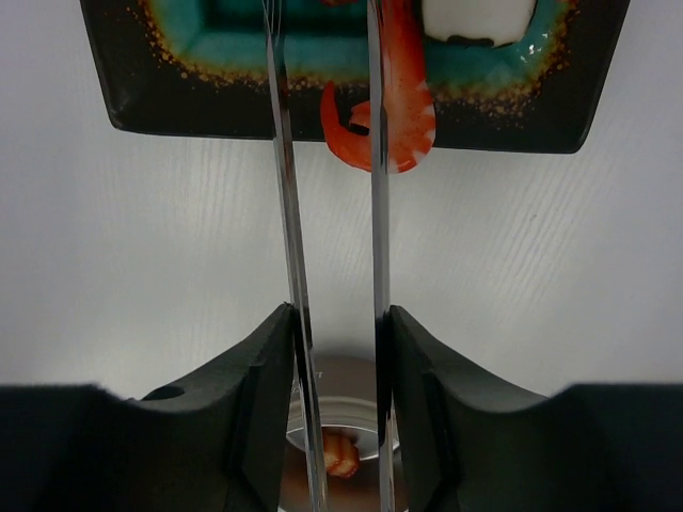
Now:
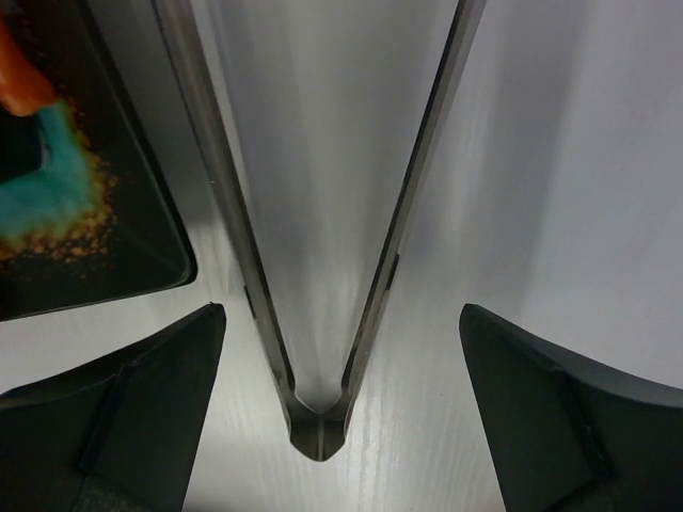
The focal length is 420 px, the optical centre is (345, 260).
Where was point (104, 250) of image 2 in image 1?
[521, 114]
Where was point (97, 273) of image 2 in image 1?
[508, 129]
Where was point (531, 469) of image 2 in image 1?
on the gripper
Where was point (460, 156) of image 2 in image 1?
out of view
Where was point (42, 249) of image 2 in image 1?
[474, 101]
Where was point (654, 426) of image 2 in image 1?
on the gripper
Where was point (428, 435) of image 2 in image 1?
[603, 329]
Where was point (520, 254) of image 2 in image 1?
out of view
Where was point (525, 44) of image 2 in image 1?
out of view
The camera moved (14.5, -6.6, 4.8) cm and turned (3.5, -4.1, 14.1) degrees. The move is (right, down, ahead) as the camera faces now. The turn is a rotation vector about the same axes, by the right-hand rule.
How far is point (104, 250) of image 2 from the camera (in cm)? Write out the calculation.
Same point in image 1: (521, 114)
Lens distortion: small
Corrected for the turn = (521, 114) rotated by (-3.5, 4.1, -14.1) degrees = (514, 96)
Shift in x = 514 - 104 = 410 px
Pixels from centre = 514 - 345 = 169 px
Depth = (focal length × move right - pixels from centre × move ahead) / shift = (420 × 14.5 - 169 × 4.8) / 410 = (6090 - 811.2) / 410 = 5278.8 / 410 = 12.9 cm
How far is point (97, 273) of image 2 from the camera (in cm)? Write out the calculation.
Same point in image 1: (508, 129)
Lens distortion: small
Corrected for the turn = (508, 129) rotated by (-3.5, 4.1, -14.1) degrees = (505, 114)
Shift in x = 505 - 97 = 408 px
Pixels from centre = 505 - 345 = 160 px
Depth = (focal length × move right - pixels from centre × move ahead) / shift = (420 × 14.5 - 160 × 4.8) / 408 = (6090 - 768) / 408 = 5322 / 408 = 13.0 cm
